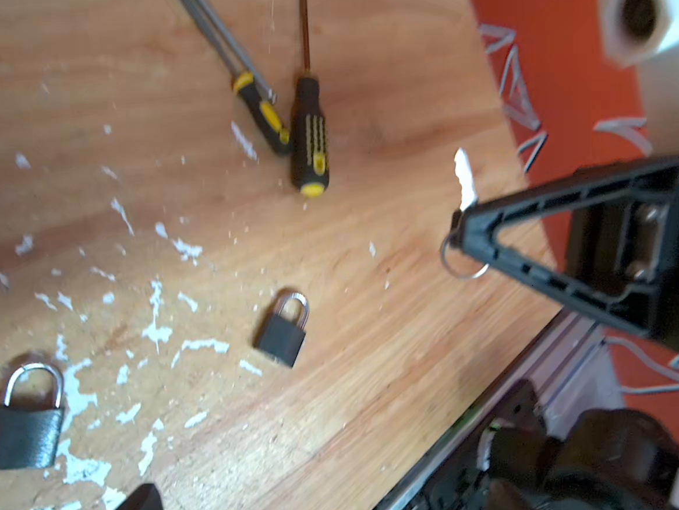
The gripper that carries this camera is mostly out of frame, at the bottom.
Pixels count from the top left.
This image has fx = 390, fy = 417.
Input: distance left right from fingers to the dark padlock near <23, 433>? Measure in centimeters.
Output: 15.0 centimetres left
Input: Lateral offset direction of the thin screwdriver near <244, 76> relative to the TCP: left or right?
Output: left
Input: Quick sanity check: is the black-and-yellow screwdriver near <310, 127> closer than 13 centimetres to the end effector tips? (yes/no)
Output: no
Input: Quick check: fingertips to the dark padlock near <23, 433>, along the approach axis, how far? Measure in centimeters.
Output: 8.6 centimetres
Input: how far is the thin screwdriver near <244, 76> in front of gripper along the direction its pointing
Measure in centimeters.
Output: 26.4 centimetres
